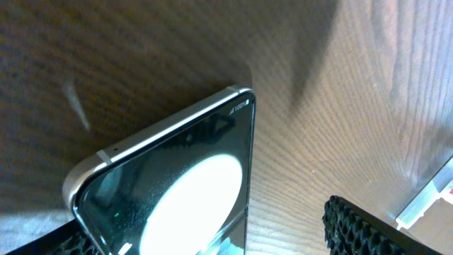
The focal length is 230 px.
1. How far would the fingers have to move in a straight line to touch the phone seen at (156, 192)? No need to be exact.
Estimated at 3 cm.
